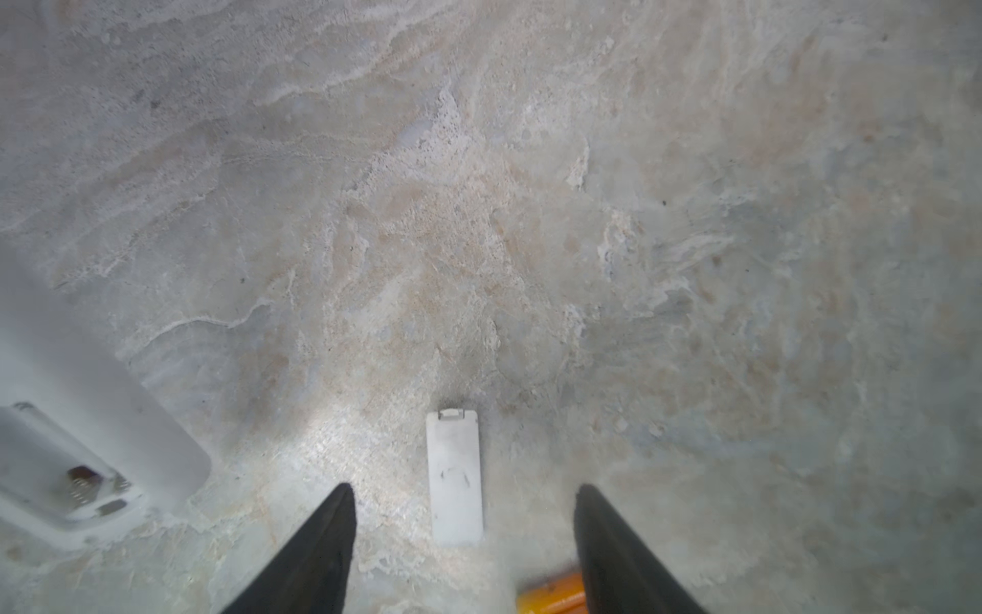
To avoid the remote control, the gripper should sidestep right.
Pushing the remote control to the white battery cover @ (x=455, y=479) moves it, in depth from the camera, farther
Since the white battery cover @ (x=455, y=479) won't move, the remote control must go to the right in the image to meet it.
